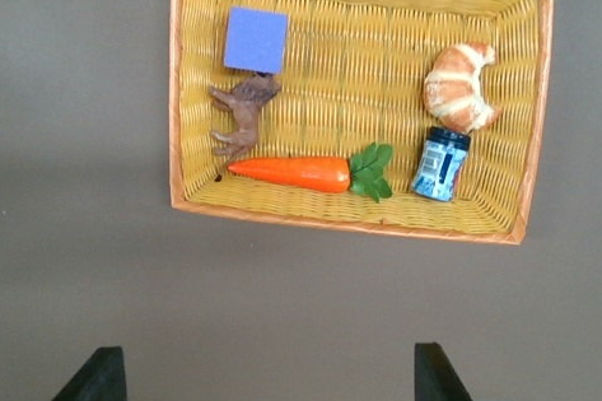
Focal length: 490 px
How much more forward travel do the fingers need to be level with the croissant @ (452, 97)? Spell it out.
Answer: Thirty-eight centimetres
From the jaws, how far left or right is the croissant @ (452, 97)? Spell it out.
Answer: Right seventeen centimetres
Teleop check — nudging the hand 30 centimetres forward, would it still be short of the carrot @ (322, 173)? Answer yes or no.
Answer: Yes
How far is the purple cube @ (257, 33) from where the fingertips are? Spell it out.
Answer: Forty-one centimetres
